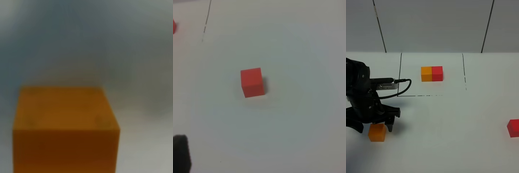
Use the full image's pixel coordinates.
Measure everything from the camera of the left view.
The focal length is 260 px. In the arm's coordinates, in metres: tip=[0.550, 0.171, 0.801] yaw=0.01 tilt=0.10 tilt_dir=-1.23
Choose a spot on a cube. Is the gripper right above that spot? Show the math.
Cube: at (65, 148)
Spot straight below the gripper: (72, 152)
Gap right in the image ≈ -0.003 m
Gap up in the image ≈ 0.003 m
Image right, in the arm's axes = (cos(yaw), sin(yaw)) = (cos(0.01), sin(0.01)) = (1.000, 0.010)
Image up, in the arm's axes = (-sin(yaw), cos(yaw)) = (-0.010, 1.000)
Move = gap right × image right + gap up × image up = -0.003 × (1.000, 0.010) + 0.003 × (-0.010, 1.000) = (-0.003, 0.003) m
New position = tip + move = (0.550, 0.171) + (-0.003, 0.003) = (0.547, 0.174) m
Length of the move = √((-0.003)² + 0.003²) = 0.004 m
Lined up (within 0.02 m)? 0.004 < 0.02, so yes
